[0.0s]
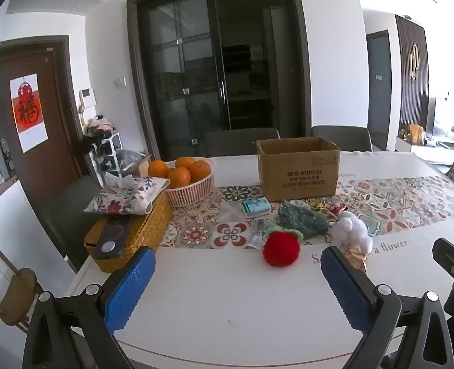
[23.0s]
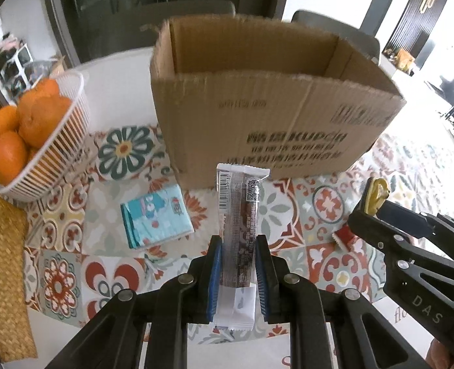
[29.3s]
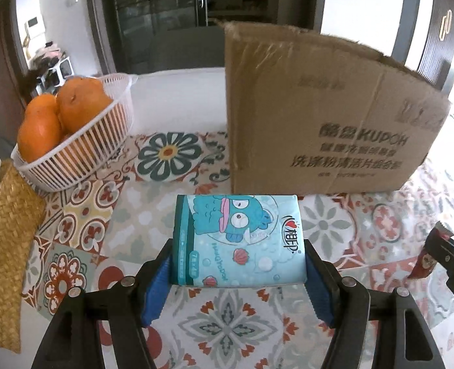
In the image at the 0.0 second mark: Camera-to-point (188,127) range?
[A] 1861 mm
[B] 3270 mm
[A] 1861 mm
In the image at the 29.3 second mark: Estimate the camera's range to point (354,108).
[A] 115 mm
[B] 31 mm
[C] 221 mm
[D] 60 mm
[A] 115 mm
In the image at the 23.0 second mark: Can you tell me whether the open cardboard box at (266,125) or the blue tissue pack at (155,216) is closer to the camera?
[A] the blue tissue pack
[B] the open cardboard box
[B] the open cardboard box
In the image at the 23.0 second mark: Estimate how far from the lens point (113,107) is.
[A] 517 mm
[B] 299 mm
[B] 299 mm
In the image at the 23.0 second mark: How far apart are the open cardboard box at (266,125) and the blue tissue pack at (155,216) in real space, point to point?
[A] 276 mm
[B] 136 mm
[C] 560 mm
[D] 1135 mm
[B] 136 mm
